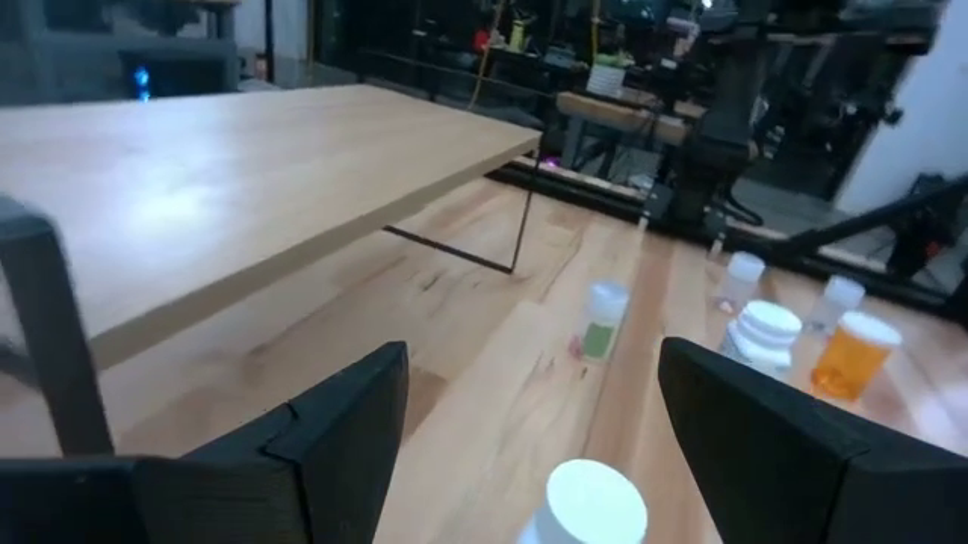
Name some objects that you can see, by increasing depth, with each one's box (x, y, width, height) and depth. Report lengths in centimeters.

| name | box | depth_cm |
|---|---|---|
| clear plastic vial | [517, 459, 130, 85] | 18.1 |
| wooden shelf | [0, 86, 538, 281] | 18.2 |
| white pill bottle | [718, 301, 85, 80] | 34.4 |
| clear plastic vial | [569, 281, 60, 79] | 38.2 |
| clear plastic vial | [805, 275, 60, 60] | 50.3 |

